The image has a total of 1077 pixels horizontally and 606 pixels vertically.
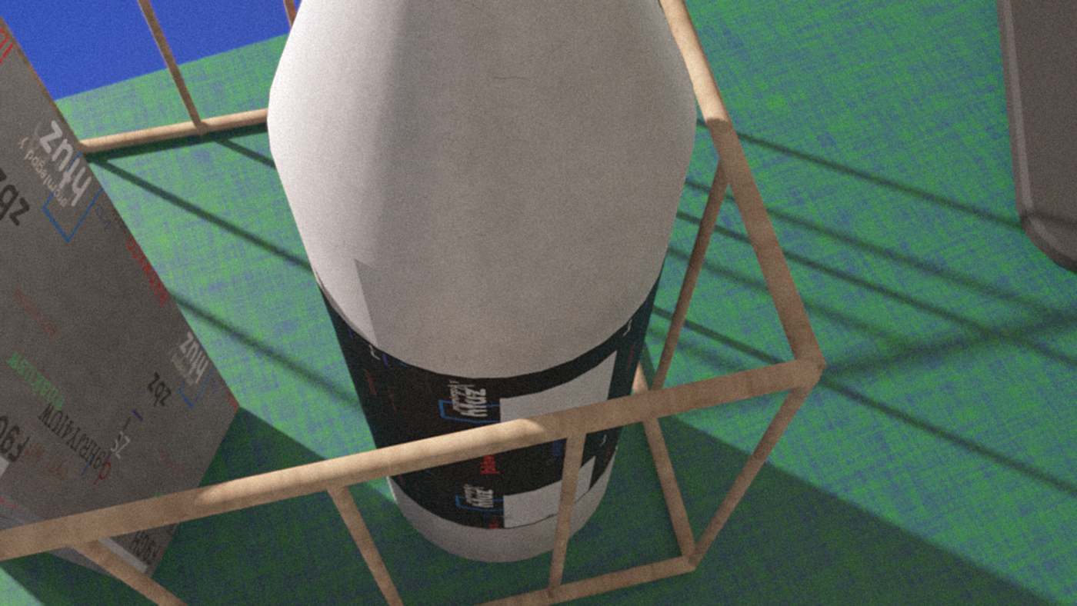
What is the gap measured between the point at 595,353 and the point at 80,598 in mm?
212

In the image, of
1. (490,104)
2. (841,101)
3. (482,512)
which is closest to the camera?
(490,104)

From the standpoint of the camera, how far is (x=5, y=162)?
20.5cm

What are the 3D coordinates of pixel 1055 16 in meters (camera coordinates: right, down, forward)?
(0.211, -0.117, 0.432)

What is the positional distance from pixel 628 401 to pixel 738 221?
0.22 meters

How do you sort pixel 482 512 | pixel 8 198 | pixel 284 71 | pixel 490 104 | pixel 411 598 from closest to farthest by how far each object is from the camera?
1. pixel 490 104
2. pixel 284 71
3. pixel 8 198
4. pixel 482 512
5. pixel 411 598

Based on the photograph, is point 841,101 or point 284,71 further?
point 841,101

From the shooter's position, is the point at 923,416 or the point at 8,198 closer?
the point at 8,198

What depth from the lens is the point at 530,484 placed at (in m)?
0.27

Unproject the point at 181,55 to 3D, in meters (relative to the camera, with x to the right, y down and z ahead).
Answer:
(-0.517, -0.359, 1.538)

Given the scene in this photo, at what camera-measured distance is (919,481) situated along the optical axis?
1.154ft

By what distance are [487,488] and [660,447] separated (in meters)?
0.10

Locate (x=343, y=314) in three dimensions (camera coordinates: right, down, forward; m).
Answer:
(-0.038, 0.002, 0.205)

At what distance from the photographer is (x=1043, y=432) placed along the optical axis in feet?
1.18

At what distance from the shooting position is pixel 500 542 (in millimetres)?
315

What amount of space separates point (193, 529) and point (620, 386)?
0.553 ft

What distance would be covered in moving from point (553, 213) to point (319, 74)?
0.04m

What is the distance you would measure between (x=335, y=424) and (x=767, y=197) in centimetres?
18.1

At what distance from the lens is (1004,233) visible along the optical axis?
39.6cm

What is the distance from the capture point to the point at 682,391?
194 mm

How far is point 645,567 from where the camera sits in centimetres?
33.2

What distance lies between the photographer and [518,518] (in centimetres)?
29.4
